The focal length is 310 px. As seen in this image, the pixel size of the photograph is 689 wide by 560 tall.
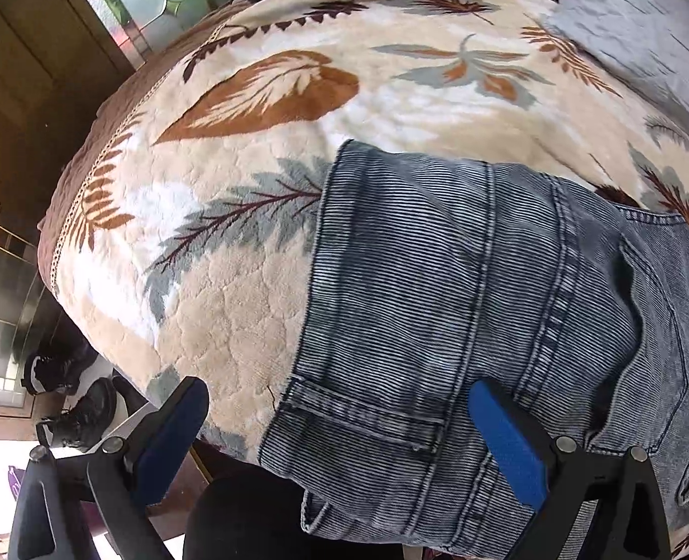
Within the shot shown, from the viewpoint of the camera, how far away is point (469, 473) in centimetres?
9.5

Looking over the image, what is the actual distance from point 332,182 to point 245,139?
4.34 inches

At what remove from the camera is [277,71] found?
210mm

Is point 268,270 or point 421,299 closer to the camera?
point 421,299

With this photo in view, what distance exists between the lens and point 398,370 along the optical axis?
10.8 cm

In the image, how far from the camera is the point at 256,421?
0.147 m

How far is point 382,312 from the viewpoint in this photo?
112 mm

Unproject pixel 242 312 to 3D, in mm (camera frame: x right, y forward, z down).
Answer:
(-54, 157, 17)

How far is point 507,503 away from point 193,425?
0.416 ft

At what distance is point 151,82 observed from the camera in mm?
246

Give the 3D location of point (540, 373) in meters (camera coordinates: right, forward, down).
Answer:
(0.076, 0.098, 0.036)

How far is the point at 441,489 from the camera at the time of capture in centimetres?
9.4

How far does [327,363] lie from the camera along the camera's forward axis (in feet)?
0.380

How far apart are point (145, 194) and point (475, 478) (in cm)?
26.2

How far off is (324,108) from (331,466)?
0.214 m

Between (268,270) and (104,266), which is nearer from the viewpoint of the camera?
(268,270)

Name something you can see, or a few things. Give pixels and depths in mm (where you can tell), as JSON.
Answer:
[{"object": "pants", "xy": [463, 307], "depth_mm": 106}, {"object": "back pocket", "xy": [648, 347]}, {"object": "leaf-print blanket", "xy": [237, 157], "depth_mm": 186}]

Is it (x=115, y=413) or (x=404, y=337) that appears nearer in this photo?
(x=404, y=337)
